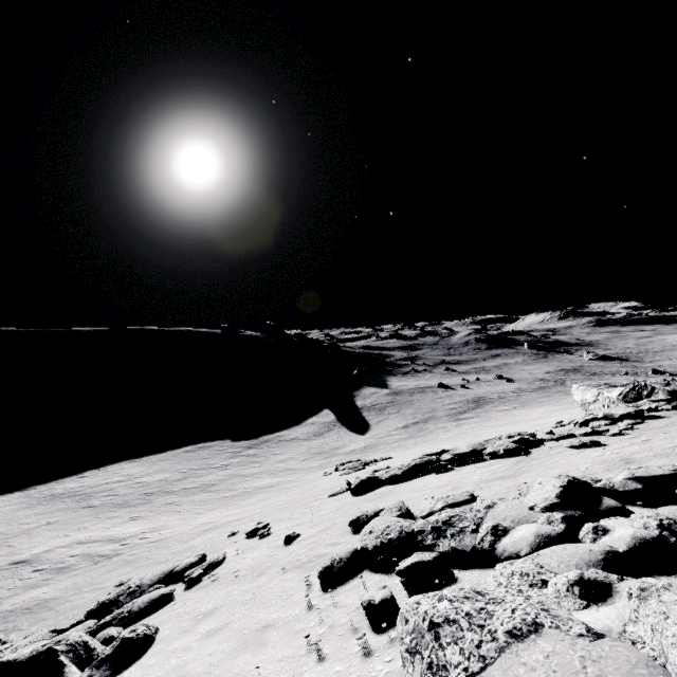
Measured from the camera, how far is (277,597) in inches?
279

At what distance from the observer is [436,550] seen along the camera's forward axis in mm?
6184

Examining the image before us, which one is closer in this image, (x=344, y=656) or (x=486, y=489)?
(x=344, y=656)

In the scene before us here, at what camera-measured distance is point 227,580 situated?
920cm

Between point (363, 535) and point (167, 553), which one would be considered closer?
point (363, 535)

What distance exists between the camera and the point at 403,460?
2306 cm

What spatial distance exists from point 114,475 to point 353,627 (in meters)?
40.7

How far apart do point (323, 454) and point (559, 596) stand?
1333 inches

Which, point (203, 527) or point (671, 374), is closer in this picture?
point (203, 527)

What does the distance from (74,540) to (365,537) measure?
22.0 m

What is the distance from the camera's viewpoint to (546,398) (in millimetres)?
46469

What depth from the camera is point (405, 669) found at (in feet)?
11.6

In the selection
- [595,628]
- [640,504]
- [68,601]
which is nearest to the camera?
[595,628]

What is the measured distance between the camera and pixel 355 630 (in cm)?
500

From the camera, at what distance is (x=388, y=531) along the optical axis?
23.9ft

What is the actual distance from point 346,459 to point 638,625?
30.0m

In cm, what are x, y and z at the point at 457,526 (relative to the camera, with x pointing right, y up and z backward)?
(223, -351, -633)

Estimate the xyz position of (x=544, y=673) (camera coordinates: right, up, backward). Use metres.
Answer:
(1.63, -2.66, -2.69)

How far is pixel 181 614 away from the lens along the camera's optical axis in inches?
321

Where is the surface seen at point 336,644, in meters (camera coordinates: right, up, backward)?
(-0.02, -4.38, -4.84)

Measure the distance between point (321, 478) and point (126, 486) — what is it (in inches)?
768

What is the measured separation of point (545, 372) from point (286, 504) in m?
79.9

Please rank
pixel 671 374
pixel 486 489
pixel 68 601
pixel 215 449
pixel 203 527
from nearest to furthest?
1. pixel 486 489
2. pixel 68 601
3. pixel 203 527
4. pixel 215 449
5. pixel 671 374
